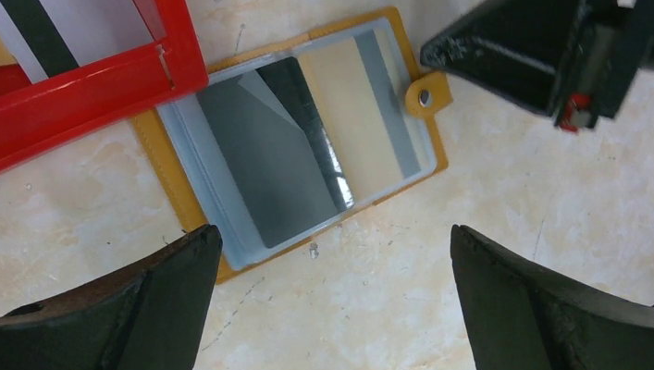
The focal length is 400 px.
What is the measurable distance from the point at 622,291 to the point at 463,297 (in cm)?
27.9

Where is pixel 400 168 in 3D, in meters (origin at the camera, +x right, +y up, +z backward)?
(0.045, 0.010, -0.243)

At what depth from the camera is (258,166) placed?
0.207 metres

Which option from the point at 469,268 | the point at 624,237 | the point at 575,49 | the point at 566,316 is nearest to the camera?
the point at 566,316

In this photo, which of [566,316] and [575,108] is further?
[575,108]

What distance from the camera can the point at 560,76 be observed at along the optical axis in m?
0.172

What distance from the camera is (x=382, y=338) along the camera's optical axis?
0.247 meters

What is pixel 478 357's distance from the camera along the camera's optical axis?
0.394 feet

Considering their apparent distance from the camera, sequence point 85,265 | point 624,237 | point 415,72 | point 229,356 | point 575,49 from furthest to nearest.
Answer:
1. point 624,237
2. point 415,72
3. point 229,356
4. point 85,265
5. point 575,49

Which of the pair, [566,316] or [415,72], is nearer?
[566,316]

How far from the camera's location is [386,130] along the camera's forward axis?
23.8cm

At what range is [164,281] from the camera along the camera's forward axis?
10.1 centimetres

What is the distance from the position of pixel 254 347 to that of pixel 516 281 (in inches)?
6.49

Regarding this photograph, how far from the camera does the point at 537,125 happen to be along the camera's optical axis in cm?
28.0

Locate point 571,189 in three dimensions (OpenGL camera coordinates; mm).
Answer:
(184, -3, -296)

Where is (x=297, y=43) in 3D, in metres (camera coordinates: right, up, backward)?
(-0.016, 0.077, -0.217)

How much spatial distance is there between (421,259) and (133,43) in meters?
0.199

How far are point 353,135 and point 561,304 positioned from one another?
0.537 feet

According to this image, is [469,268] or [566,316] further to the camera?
[469,268]

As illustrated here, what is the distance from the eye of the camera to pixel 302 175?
8.51 inches

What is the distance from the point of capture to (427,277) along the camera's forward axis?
0.256 metres

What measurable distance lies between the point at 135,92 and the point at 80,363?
121 millimetres

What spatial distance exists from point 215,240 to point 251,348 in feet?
0.332
